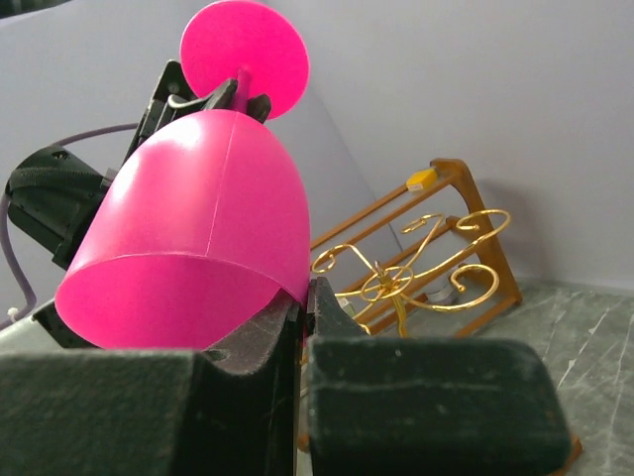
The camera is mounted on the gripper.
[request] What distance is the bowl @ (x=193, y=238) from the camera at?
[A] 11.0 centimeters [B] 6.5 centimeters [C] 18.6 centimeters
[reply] [A] 11.0 centimeters
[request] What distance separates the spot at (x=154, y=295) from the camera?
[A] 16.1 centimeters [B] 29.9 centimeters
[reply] [A] 16.1 centimeters
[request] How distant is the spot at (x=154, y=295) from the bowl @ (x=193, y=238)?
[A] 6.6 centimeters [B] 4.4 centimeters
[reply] [A] 6.6 centimeters
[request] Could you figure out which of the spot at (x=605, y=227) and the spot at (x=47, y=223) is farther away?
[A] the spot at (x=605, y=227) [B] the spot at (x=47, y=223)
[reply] [A] the spot at (x=605, y=227)
